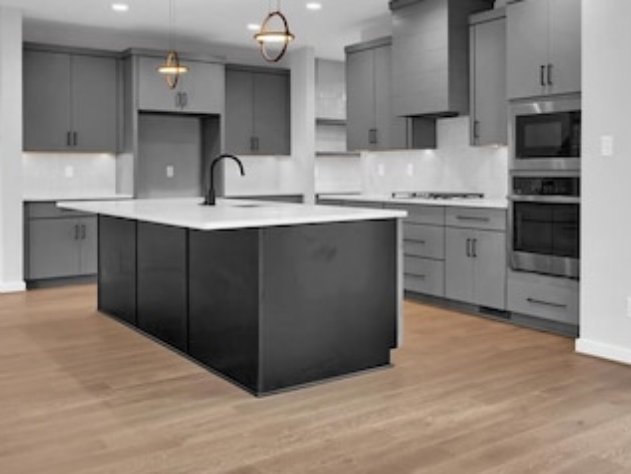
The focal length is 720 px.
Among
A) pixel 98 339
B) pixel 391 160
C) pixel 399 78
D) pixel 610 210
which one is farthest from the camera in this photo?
pixel 391 160

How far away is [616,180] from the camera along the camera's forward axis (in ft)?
13.2

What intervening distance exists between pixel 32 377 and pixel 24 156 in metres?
4.51

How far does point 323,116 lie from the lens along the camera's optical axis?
871cm

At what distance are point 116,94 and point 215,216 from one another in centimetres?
464

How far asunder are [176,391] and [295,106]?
5.46 m

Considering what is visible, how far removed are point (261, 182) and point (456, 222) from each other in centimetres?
384

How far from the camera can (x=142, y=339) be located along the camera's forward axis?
513cm

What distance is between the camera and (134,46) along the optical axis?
859 centimetres

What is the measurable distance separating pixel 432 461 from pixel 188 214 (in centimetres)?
211

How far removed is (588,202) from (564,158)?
53 cm

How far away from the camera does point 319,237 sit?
3894 mm

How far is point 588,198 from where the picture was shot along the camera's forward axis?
166 inches

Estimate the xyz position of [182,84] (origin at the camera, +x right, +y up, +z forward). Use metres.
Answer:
(-1.43, 1.68, 8.07)

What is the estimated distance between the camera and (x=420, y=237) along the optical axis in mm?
6072

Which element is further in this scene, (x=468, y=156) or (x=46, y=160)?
(x=46, y=160)

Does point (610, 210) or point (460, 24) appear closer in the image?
point (610, 210)

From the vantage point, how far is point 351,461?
2888 millimetres

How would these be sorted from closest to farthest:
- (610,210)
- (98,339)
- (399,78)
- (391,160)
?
1. (610,210)
2. (98,339)
3. (399,78)
4. (391,160)

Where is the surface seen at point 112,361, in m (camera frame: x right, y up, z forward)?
(-1.17, -0.72, 4.58)

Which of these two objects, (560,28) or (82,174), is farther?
(82,174)

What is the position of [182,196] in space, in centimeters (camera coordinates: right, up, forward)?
(-150, 49, 861)

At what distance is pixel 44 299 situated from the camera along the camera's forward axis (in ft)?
22.6
